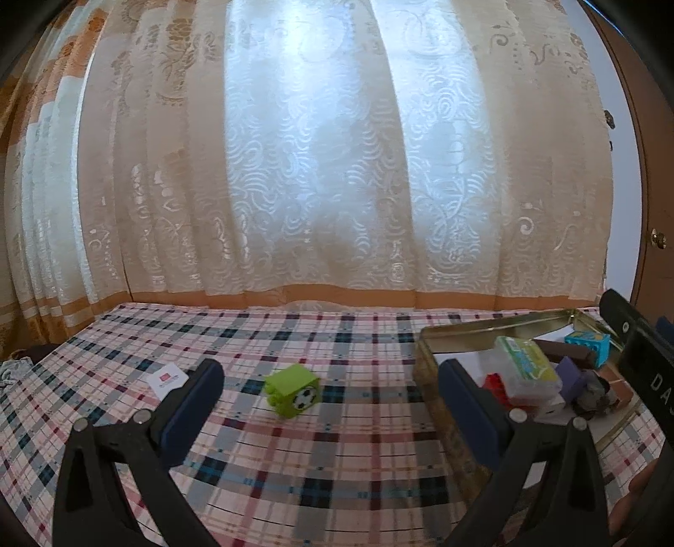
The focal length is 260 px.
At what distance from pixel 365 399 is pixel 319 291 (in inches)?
8.98

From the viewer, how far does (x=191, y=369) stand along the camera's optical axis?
0.27 metres

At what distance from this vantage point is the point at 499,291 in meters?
0.38

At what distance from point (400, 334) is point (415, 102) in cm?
33.7

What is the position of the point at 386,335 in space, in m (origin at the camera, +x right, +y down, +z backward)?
(0.077, 0.065, -0.342)

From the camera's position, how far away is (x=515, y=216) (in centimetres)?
32.7

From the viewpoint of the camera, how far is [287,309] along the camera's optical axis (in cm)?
41.8

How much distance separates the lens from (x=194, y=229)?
15.16 inches

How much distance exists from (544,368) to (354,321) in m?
0.27

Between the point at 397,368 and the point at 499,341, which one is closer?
the point at 499,341

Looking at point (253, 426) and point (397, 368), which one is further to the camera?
point (397, 368)

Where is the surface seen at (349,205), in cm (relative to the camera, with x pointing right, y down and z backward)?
(2.9, -11.9, -35.9)

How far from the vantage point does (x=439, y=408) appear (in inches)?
7.17

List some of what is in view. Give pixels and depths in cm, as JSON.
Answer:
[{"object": "table", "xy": [337, 441], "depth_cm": 18.4}, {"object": "tin tray", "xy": [426, 370], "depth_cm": 21.9}, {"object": "small card", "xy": [168, 378], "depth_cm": 21.3}, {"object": "curtain", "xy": [337, 168], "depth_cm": 34.7}, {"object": "cube", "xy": [293, 390], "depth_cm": 20.5}]

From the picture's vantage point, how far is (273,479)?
148 mm

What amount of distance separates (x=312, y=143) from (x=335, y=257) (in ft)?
0.61

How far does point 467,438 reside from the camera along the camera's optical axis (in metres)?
0.07

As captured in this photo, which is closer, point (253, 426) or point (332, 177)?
point (253, 426)
